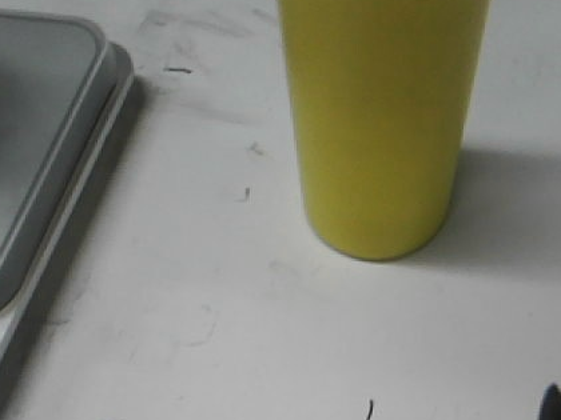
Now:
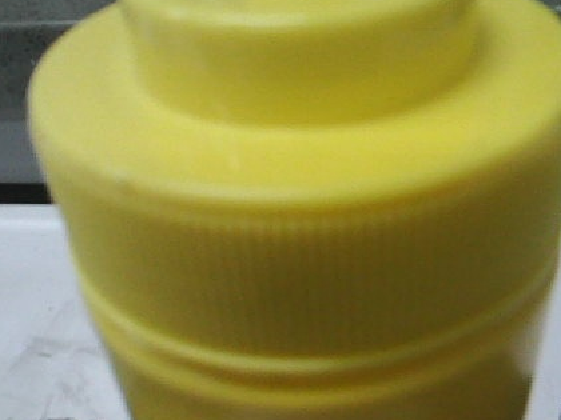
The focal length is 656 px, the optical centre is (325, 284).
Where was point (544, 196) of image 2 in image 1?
out of view
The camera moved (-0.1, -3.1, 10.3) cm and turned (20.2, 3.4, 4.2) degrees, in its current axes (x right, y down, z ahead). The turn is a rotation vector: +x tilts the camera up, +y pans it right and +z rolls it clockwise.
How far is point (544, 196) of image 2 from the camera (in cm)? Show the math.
Same point in image 1: out of view, so can't triangulate
Depth by eye ~ 9.6 cm
